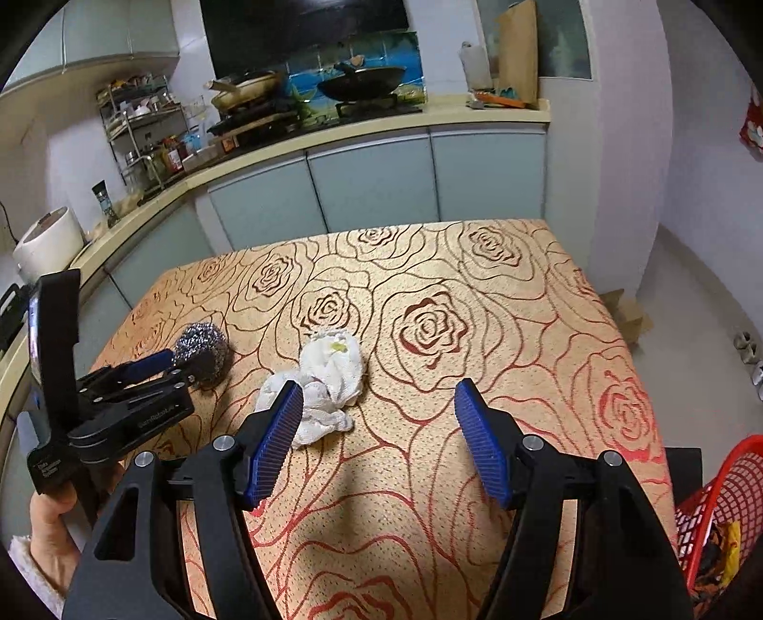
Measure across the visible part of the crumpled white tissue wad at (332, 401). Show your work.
Physical span ≈ 5.3 cm
Opposite edges: (298, 366), (353, 423)
Span in the image = √((353 - 298)² + (423 - 366)²) = 79 px
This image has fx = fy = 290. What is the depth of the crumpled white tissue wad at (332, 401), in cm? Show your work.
Distance from the camera = focal length · physical span / span in the image = 290 · 5.3 / 79 = 19.5 cm
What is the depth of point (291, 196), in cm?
82.7
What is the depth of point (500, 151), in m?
0.73
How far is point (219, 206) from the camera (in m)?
0.83
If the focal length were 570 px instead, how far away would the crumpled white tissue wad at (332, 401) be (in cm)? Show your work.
Distance from the camera = focal length · physical span / span in the image = 570 · 5.3 / 79 = 38.2 cm
